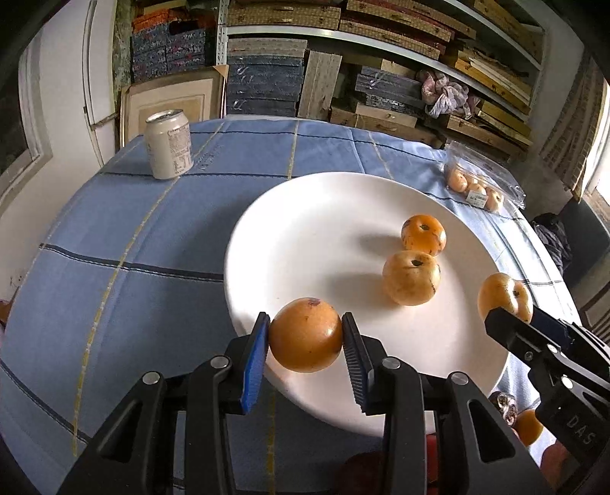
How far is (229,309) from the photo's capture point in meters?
0.128

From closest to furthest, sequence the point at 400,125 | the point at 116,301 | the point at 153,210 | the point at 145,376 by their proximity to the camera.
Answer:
the point at 145,376, the point at 116,301, the point at 153,210, the point at 400,125

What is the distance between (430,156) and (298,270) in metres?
0.450

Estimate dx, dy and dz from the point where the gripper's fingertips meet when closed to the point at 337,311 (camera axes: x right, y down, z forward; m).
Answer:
(0.024, 0.004, 0.039)

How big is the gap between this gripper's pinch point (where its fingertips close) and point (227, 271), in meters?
0.058

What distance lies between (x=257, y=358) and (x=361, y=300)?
0.110 m

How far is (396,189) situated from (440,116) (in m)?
1.122

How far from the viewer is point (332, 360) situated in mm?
107

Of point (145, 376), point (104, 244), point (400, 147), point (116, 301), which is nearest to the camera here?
point (145, 376)

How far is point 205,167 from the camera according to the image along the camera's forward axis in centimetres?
29.5

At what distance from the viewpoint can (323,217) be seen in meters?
0.230

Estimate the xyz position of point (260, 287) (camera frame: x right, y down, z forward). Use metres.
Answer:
(-0.032, 0.020, 0.163)

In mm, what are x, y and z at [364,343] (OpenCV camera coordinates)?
(25, 36, 93)

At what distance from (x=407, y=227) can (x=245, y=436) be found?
21.2cm

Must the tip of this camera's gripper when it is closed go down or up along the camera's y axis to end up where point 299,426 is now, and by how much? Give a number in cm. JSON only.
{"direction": "down", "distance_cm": 7.0}

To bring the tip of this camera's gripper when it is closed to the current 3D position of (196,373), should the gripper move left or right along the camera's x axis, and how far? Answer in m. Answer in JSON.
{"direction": "left", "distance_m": 0.039}

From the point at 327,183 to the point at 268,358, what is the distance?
7.36 inches

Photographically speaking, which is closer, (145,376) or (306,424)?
(145,376)

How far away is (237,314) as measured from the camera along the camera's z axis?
0.126 metres

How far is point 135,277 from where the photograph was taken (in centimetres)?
17.0

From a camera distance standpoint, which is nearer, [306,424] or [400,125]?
[306,424]

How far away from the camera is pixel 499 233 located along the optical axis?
0.296m

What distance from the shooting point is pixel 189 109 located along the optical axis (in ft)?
2.880

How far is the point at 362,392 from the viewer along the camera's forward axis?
0.072 m

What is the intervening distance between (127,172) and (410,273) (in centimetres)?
40.0

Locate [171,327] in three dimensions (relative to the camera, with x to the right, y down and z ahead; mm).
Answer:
(-101, 51, 150)

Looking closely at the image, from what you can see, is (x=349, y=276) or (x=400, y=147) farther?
(x=400, y=147)
